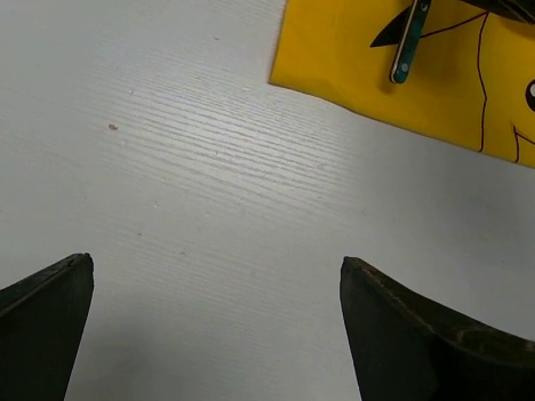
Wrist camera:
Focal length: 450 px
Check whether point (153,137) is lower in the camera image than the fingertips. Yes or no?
no
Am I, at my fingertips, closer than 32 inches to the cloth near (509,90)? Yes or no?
yes
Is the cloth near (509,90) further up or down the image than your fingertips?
up
